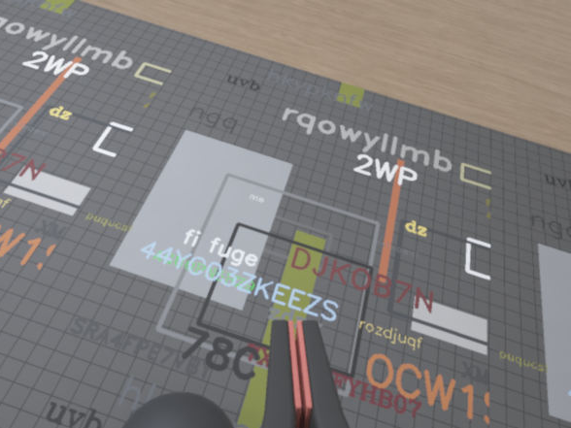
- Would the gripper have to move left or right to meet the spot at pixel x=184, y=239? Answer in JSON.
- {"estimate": "left"}
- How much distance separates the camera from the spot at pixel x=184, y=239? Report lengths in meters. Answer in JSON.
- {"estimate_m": 0.275}
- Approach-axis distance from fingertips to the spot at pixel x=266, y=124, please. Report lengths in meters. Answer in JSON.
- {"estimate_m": 0.256}
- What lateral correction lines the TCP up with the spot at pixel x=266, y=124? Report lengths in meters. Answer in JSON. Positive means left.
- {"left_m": 0.004}
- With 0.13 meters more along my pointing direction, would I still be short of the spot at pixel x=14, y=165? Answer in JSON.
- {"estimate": true}
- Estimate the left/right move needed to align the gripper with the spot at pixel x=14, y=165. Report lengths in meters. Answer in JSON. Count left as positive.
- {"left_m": 0.178}
